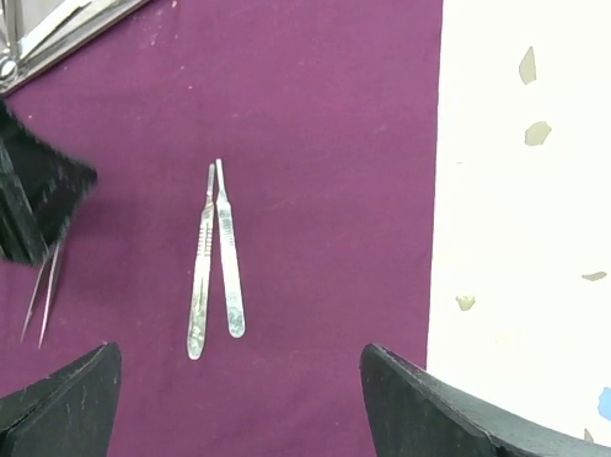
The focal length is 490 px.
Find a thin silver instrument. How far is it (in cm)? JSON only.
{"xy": [198, 318], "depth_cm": 33.4}
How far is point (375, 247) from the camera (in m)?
0.315
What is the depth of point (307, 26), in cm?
33.5
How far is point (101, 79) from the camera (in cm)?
36.2
